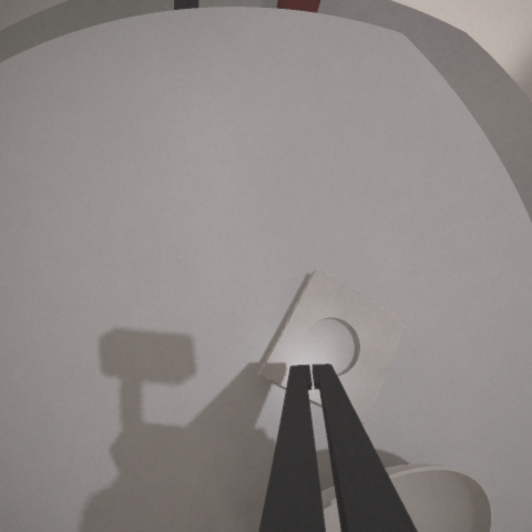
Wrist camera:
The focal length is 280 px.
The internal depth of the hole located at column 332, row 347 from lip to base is 6 mm.
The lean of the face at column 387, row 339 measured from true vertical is 90 degrees.
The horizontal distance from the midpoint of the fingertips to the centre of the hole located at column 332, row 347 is 29 mm.
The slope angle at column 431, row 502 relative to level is 45 degrees.
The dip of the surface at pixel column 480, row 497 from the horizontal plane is 80 degrees.
